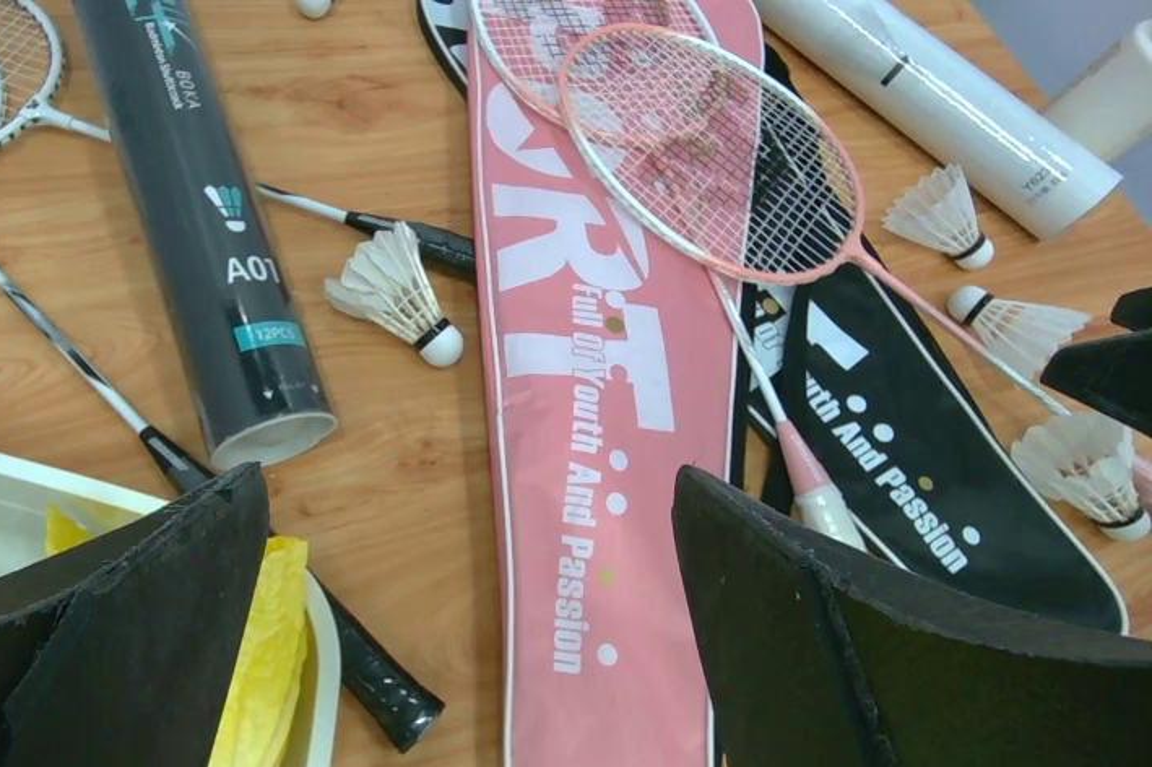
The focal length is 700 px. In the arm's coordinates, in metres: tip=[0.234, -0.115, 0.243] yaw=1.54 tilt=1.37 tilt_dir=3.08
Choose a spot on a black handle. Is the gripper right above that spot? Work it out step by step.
Black handle: at (389, 691)
Where the gripper would land: (395, 642)
Gap right in the picture ≈ -0.002 m
Gap up in the picture ≈ -0.025 m
Picture right, in the arm's axes = (cos(yaw), sin(yaw)) = (cos(1.54), sin(1.54)) = (0.031, 1.000)
Picture up, in the arm's axes = (-sin(yaw), cos(yaw)) = (-1.000, 0.031)
Move = gap right × picture right + gap up × picture up = -0.002 × (0.031, 1.000) + (-0.025) × (-1.000, 0.031) = (0.025, -0.003) m
Goal = tip + move = (0.234, -0.115) + (0.025, -0.003) = (0.259, -0.118) m
Distance to move = √(0.025² + (-0.003)²) = 0.025 m
Lined up (within 0.02 m)? 0.025 ≥ 0.02, so no
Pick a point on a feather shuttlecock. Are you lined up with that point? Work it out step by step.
Feather shuttlecock: at (384, 293)
Where the gripper would land: (395, 642)
Gap right in the picture ≈ -0.021 m
Gap up in the picture ≈ 0.182 m
Picture right, in the arm's axes = (cos(yaw), sin(yaw)) = (cos(1.54), sin(1.54)) = (0.031, 1.000)
Picture up, in the arm's axes = (-sin(yaw), cos(yaw)) = (-1.000, 0.031)
Move = gap right × picture right + gap up × picture up = -0.021 × (0.031, 1.000) + 0.182 × (-1.000, 0.031) = (-0.183, -0.015) m
Goal = tip + move = (0.234, -0.115) + (-0.183, -0.015) = (0.051, -0.130) m
Distance to move = √((-0.183)² + (-0.015)²) = 0.184 m
Lined up (within 0.02 m)? 0.184 ≥ 0.02, so no
